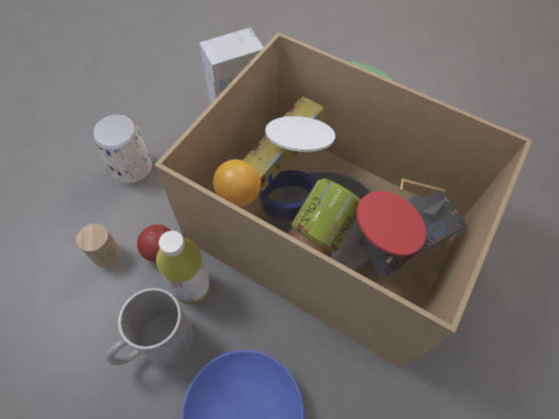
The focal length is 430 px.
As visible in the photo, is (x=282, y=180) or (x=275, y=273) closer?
(x=275, y=273)

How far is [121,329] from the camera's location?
54.8 cm

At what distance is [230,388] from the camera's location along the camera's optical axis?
0.615m

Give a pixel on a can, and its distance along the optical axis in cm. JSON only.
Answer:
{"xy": [122, 147], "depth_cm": 69.9}

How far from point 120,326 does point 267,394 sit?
0.227 m

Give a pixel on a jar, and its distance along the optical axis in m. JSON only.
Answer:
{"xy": [326, 216], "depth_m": 0.587}

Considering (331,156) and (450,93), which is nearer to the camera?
(331,156)

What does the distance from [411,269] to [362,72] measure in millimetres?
328

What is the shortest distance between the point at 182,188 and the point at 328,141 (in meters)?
0.220

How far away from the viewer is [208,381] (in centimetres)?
60.5

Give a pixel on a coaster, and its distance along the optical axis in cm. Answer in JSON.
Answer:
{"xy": [300, 133], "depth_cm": 63.5}

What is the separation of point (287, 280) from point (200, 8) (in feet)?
2.484

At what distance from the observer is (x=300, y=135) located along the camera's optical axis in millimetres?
631

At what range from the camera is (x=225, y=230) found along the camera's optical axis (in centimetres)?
58.7

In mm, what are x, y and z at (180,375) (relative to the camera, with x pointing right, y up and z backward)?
(-145, -243, -626)

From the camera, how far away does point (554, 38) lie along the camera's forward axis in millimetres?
1008

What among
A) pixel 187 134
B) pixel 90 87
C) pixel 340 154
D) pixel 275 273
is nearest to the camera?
pixel 187 134

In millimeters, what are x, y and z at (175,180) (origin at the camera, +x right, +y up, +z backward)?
(-131, 37, -542)

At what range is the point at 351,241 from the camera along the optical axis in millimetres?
729

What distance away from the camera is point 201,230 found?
0.646 meters
